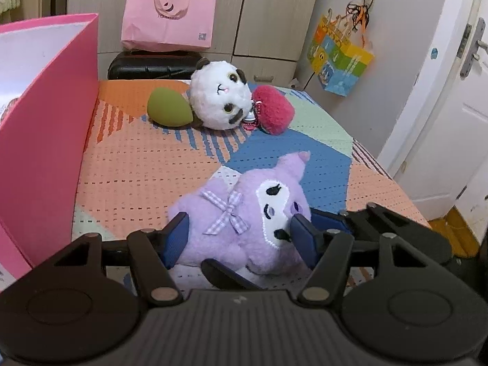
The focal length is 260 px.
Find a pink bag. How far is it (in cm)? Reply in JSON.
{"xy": [167, 14], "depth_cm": 75.5}
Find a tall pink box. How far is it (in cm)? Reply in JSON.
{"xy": [17, 194], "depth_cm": 7.6}
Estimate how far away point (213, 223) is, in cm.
15.2
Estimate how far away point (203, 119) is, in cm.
26.6
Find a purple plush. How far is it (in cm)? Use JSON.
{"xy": [239, 227], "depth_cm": 15.5}
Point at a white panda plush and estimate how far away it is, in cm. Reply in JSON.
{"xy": [218, 89], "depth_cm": 25.1}
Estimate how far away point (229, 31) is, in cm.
99.1
